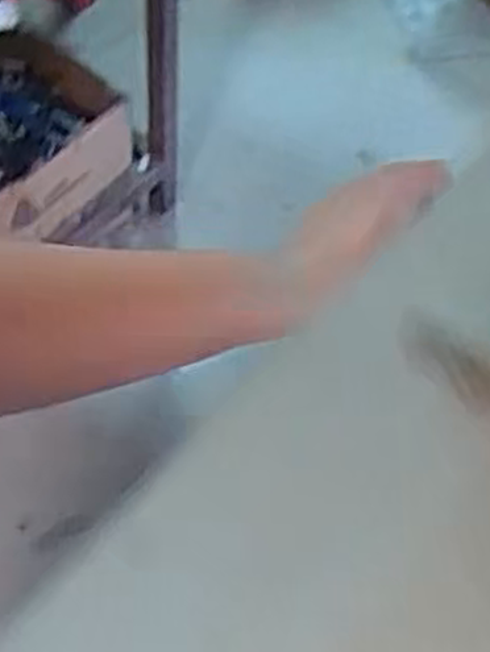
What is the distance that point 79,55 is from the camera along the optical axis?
6.433ft

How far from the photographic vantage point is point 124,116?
1827 mm

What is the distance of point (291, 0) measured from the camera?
8.578ft

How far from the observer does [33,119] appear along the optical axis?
188.4 cm

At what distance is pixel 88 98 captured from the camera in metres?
1.933

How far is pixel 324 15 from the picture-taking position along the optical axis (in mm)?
2576

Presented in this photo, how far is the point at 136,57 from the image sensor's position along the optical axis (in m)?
1.938
